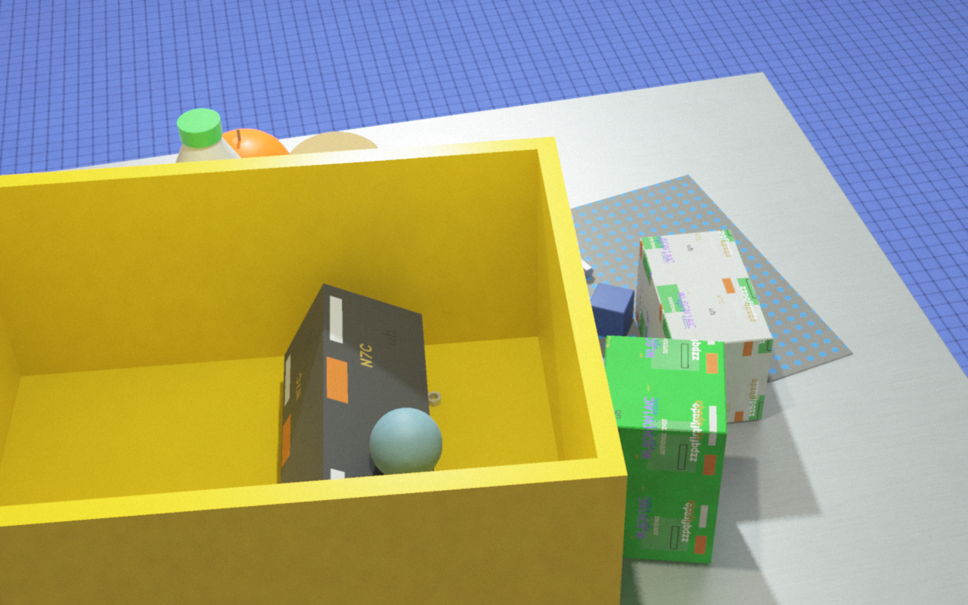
[request] Distance of the box located at (669,442) from the lens? Use a full sentence.
[reply] The box located at (669,442) lies at roughly 81.8 centimeters from the camera.
[request] Which sits in front relative to the camera, the nut located at (434,395) or the ball located at (405,442)? Use a full sentence.
[reply] Between the nut located at (434,395) and the ball located at (405,442), the one more in the foreground is the ball.
[request] Looking at this photo, what's the depth of the surface at (491,521)? Use a full sentence.
[reply] The distance from the camera to the surface at (491,521) is 73.1 centimeters.
[request] Distance from camera: which is greater, the surface at (891,184) or the cube located at (612,309)? Use a full sentence.
[reply] Comparing how far the surface at (891,184) and the cube located at (612,309) are from the camera, the farther is the surface at (891,184).
[request] Not the pixel distance, the real one: how far is the ball located at (405,442) from the cube located at (612,309)? Use a full sentence.
[reply] A string stretched from the ball located at (405,442) to the cube located at (612,309) would measure 26.2 centimeters.
[request] Which is farther out, the surface at (168,396) or the surface at (631,479)? Use a full sentence.
[reply] Of the surface at (168,396) and the surface at (631,479), the camera is farther from the surface at (168,396).
